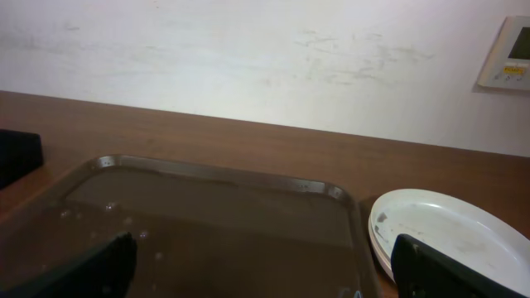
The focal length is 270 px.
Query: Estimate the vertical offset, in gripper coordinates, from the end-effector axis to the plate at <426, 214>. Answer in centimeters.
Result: Move 16.0 centimeters down.
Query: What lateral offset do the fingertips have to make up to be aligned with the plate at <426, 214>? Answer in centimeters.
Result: About 21.8 centimeters to the right.
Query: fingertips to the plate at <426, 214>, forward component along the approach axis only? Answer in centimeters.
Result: Roughly 21.9 centimeters.
